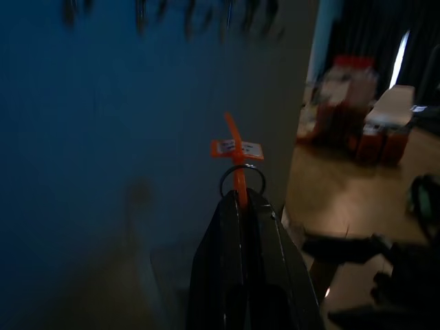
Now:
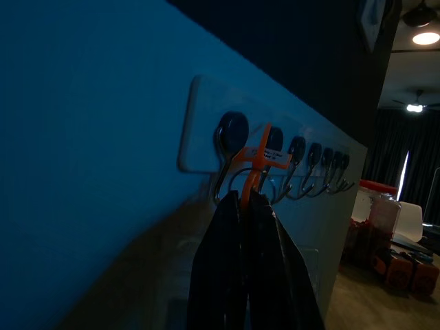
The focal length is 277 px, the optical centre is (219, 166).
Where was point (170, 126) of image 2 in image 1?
out of view
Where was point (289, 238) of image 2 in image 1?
on the gripper
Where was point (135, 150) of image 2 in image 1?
out of view
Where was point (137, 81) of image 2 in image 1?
out of view
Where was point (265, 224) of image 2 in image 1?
on the gripper
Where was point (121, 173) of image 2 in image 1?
out of view
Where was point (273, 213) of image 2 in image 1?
on the gripper
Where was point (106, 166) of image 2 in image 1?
out of view
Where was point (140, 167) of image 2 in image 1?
out of view
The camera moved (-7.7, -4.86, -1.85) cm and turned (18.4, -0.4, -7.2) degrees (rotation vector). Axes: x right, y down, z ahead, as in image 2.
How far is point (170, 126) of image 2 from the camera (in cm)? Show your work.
In image 1: out of view, so can't triangulate
Depth by eye ≈ 9.5 cm
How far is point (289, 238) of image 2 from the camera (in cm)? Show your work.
In image 1: it moves with the camera, so can't triangulate
Depth by eye ≈ 8.2 cm
